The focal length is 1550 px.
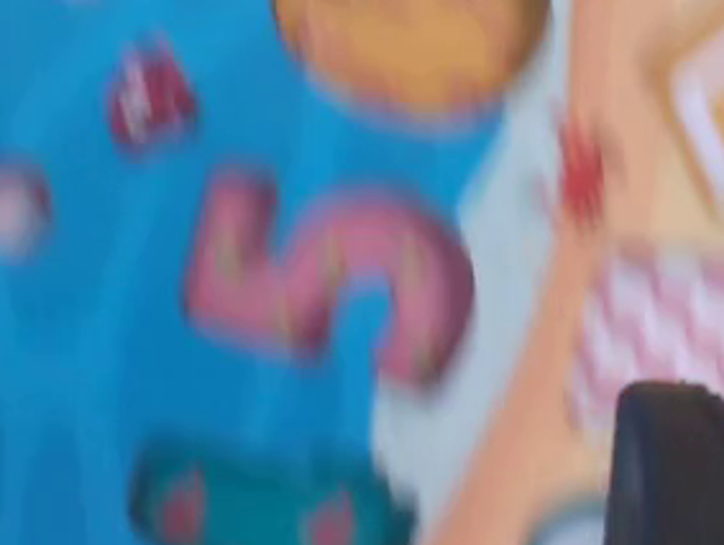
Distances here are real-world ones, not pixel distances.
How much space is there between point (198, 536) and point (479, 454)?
40 mm

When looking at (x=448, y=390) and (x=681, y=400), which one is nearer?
(x=681, y=400)

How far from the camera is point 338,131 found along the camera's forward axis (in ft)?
0.707

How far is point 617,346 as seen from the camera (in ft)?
0.710

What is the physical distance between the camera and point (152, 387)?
0.712 ft

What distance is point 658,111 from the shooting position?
0.214 metres

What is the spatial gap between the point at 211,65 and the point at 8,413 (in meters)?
0.056

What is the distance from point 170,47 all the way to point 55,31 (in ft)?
0.054

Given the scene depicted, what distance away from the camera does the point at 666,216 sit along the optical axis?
8.43 inches

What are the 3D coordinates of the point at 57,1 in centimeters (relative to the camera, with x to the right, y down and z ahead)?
(-4.3, -3.8, 21.8)

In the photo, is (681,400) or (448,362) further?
(448,362)

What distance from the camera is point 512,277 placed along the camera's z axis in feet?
0.712

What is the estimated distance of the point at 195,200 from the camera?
0.217 m

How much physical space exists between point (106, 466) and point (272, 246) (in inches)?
1.49

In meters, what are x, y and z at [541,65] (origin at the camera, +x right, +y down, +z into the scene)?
(0.025, -0.029, 0.215)

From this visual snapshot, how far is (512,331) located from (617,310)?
1.5cm

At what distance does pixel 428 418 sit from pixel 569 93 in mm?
49

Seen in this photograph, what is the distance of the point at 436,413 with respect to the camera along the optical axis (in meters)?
0.215

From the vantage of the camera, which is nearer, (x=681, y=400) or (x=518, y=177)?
(x=681, y=400)

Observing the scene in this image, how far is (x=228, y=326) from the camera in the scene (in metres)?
0.216

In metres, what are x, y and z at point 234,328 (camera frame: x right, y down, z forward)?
(-0.018, 0.008, 0.216)
